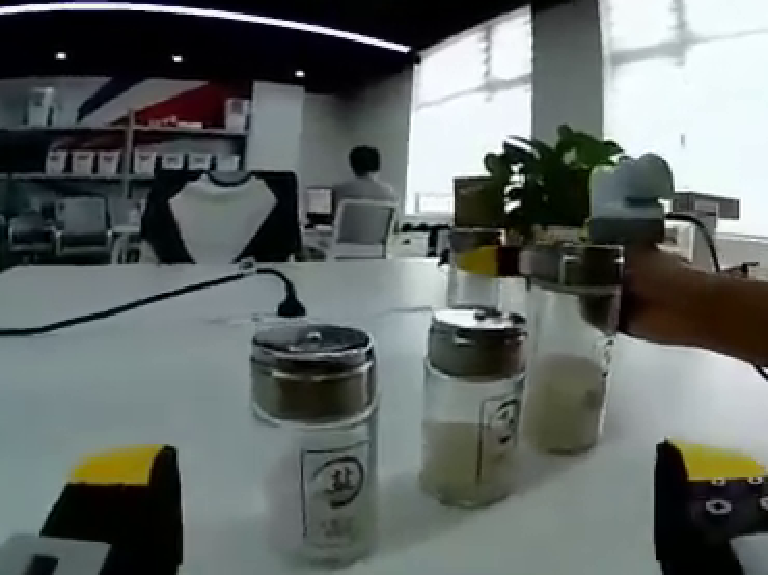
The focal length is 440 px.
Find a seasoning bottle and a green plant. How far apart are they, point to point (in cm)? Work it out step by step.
Seasoning bottle: at (478, 345), depth ≈ 17.9 cm
Green plant: at (538, 179), depth ≈ 97.3 cm
Difference across the image ≈ 33.0 cm
Depth difference = 97.3 - 17.9 = 79.4 cm
Straight-line distance = sqrt(difference across the image^2 + depth difference^2) = sqrt(33.0^2 + 79.4^2) = 86.0 cm
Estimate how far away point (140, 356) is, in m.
0.336
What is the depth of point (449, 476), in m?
0.184
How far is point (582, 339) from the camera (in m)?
0.226
